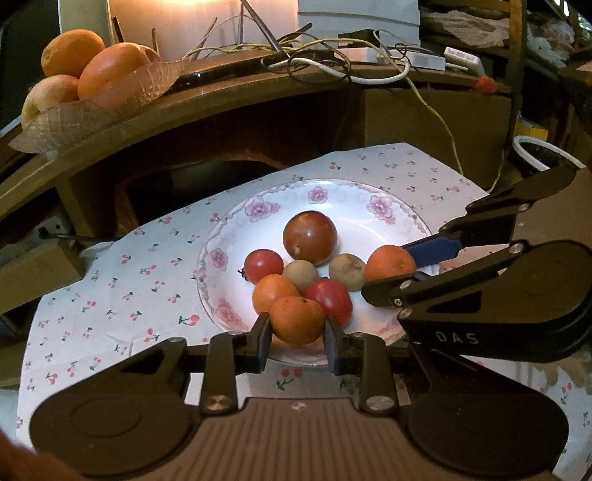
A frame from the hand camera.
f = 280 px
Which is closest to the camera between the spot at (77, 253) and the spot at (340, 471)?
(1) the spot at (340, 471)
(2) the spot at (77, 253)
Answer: 1
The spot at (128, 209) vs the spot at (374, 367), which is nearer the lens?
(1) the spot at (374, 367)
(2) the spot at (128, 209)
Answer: 1
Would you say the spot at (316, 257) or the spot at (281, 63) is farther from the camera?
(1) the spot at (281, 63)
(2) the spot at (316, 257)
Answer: 1
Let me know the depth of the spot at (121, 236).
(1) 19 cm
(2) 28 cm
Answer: 2
